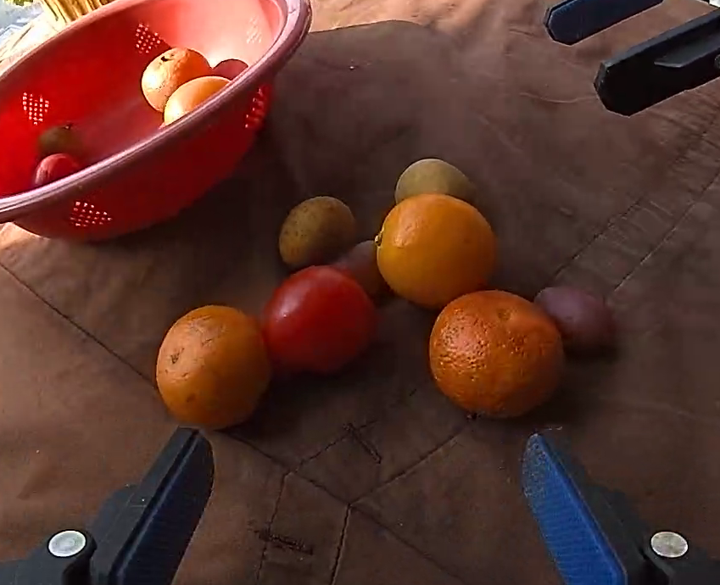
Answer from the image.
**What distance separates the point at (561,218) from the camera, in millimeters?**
184

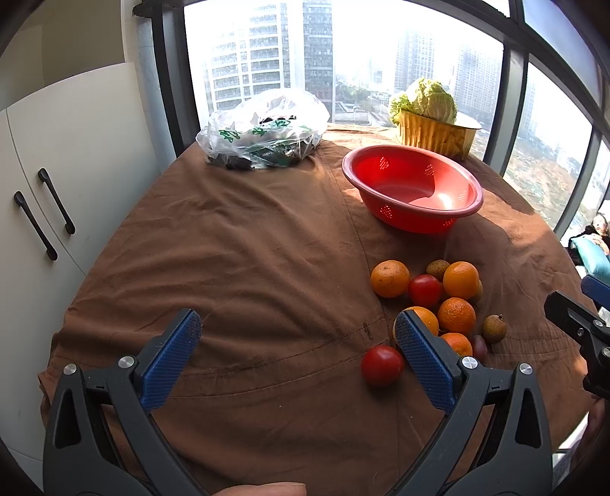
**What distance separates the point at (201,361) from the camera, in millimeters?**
163

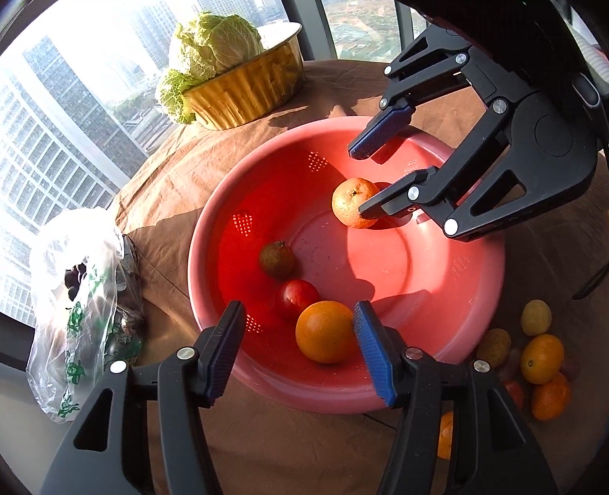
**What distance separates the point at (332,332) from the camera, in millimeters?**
116

